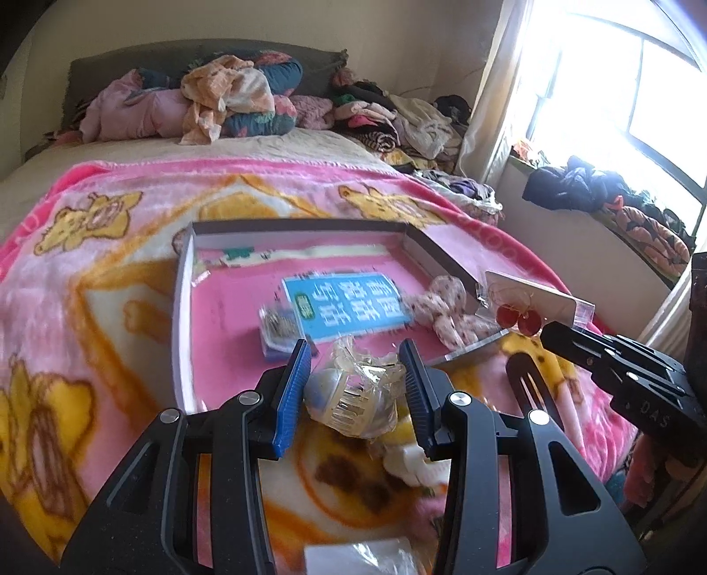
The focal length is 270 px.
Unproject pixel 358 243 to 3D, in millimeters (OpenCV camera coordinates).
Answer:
(8, -52, 373)

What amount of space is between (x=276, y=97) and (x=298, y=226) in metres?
0.980

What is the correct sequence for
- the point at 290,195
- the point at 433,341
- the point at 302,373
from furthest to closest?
the point at 290,195
the point at 433,341
the point at 302,373

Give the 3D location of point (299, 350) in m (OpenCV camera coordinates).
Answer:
(-0.022, 0.028, 0.107)

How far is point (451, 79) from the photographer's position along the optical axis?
1.732 m

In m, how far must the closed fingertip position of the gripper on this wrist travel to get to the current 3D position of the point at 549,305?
0.122

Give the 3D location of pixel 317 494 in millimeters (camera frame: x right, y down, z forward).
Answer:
(-21, 126, 125)

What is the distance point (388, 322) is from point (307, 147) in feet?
2.899

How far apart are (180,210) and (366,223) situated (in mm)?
282

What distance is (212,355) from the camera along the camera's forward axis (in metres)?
0.185

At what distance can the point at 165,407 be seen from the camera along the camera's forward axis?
0.453ft

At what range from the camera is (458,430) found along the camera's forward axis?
0.219ft

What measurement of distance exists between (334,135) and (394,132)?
428 mm

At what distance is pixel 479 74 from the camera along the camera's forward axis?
1442mm

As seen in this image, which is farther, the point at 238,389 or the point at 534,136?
the point at 534,136

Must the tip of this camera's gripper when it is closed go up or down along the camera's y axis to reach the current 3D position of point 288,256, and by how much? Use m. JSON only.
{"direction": "up", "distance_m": 0.064}

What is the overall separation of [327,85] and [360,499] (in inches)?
83.67

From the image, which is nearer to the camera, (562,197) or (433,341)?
(433,341)

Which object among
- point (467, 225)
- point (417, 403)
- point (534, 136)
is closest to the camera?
point (417, 403)

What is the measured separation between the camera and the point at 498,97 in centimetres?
130.7

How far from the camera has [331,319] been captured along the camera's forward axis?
24.7cm

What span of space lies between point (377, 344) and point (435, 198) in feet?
1.744

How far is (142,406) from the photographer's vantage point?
0.428 ft

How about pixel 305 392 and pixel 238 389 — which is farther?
pixel 238 389

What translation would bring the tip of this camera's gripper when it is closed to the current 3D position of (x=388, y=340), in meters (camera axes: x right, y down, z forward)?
(0.033, 0.019, 0.112)

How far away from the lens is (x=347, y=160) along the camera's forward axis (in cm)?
87.5

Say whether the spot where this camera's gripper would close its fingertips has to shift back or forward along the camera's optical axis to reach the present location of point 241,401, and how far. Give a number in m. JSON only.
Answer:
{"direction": "back", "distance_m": 0.056}
